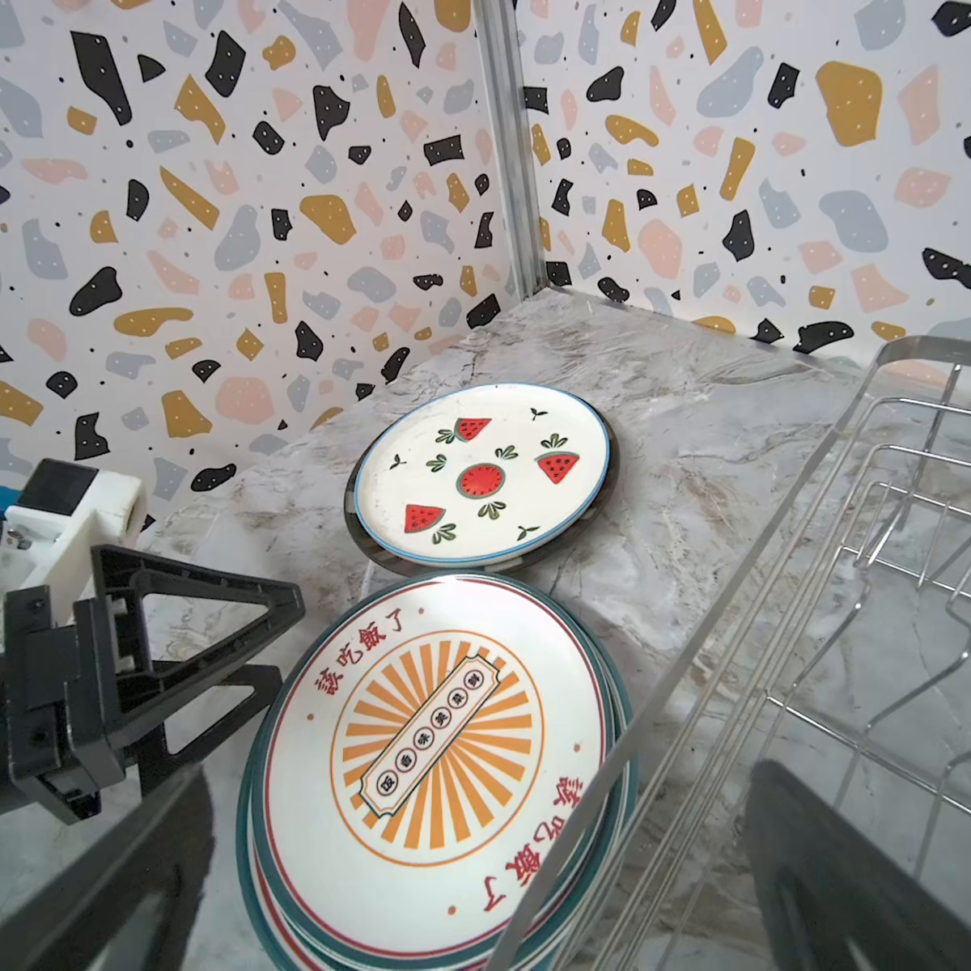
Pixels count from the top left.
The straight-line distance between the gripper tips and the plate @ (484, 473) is 35.6 centimeters.
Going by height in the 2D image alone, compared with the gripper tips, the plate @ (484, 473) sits higher.
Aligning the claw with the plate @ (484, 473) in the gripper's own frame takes 0.8 centimeters to the right and 10.8 centimeters down.
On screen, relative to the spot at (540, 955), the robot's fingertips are higher.
